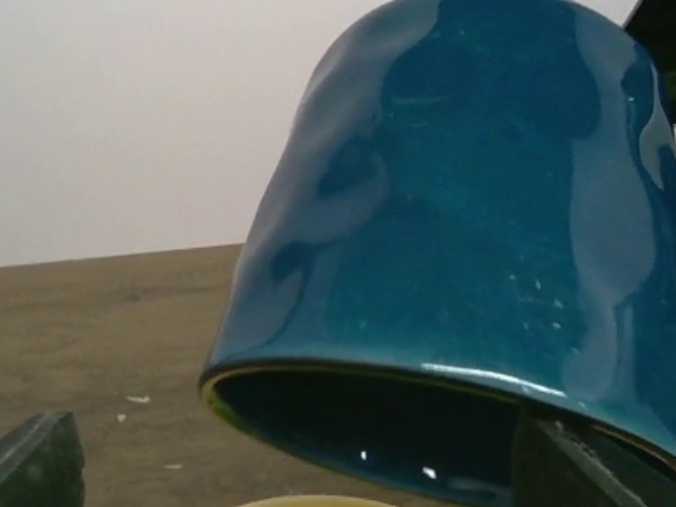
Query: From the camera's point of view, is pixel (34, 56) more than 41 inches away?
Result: No
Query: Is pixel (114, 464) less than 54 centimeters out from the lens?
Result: Yes
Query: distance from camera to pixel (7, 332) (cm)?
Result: 50.7 centimeters
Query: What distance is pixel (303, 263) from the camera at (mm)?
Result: 97 millimeters
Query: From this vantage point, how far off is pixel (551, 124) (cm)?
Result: 10.6 centimeters
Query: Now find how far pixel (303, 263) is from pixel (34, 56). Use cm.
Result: 54.0 centimeters
